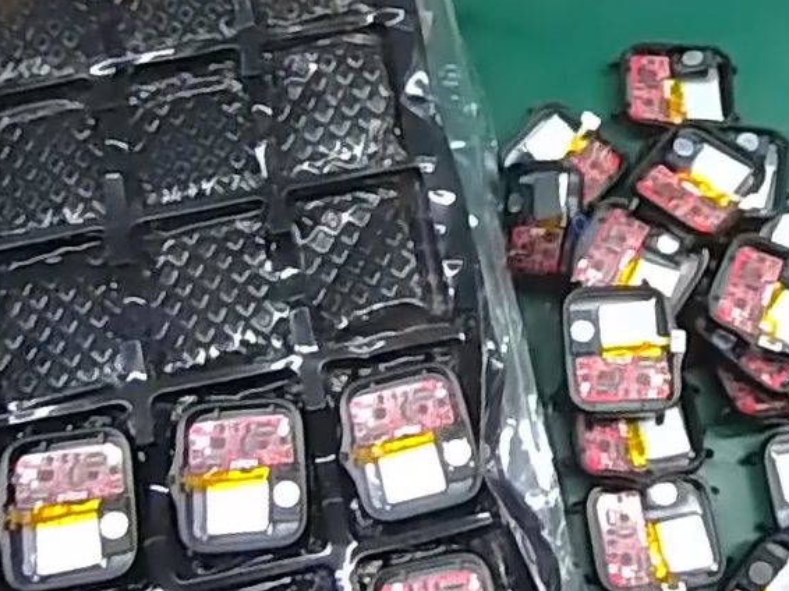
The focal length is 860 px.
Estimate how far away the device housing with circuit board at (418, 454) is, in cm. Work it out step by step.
Endpoints: (409, 371), (408, 519)
True size: about 4.4 cm
Size in the image = sqrt((409 - 408)^2 + (519 - 371)^2) = 148 px
Distance from the camera = focal length * true size / size in the image = 860 * 4.4 / 148 = 25.6 cm
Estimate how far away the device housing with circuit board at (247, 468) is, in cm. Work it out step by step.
Endpoints: (238, 405), (238, 553)
True size: about 4.2 cm
Size in the image = 553 - 405 = 148 px
Distance from the camera = focal length * true size / size in the image = 860 * 4.2 / 148 = 24.4 cm
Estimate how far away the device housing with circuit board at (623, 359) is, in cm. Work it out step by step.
Endpoints: (623, 286), (623, 415)
True size: about 4.3 cm
Size in the image = 415 - 286 = 129 px
Distance from the camera = focal length * true size / size in the image = 860 * 4.3 / 129 = 28.7 cm
